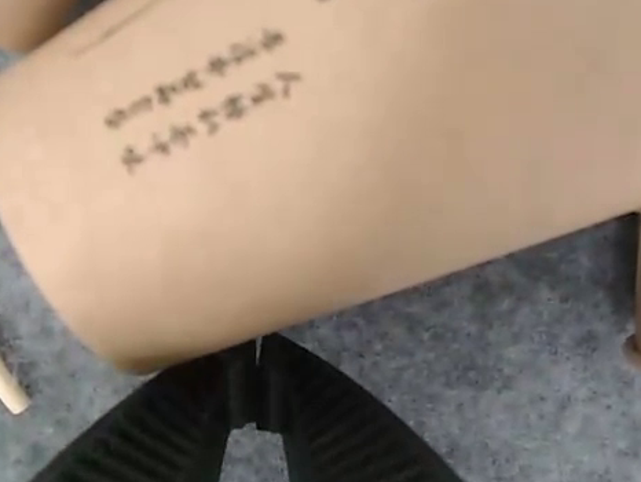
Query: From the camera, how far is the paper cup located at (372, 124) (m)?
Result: Estimated at 0.078 m.
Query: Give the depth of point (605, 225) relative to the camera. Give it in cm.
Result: Maybe 14.4 cm.
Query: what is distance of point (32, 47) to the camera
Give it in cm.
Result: 10.0 cm or so.
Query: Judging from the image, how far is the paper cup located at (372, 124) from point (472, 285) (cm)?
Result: I'd say 7.4 cm.
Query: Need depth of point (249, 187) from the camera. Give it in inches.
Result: 3.2 in, roughly.
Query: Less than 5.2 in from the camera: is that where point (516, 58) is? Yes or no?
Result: Yes
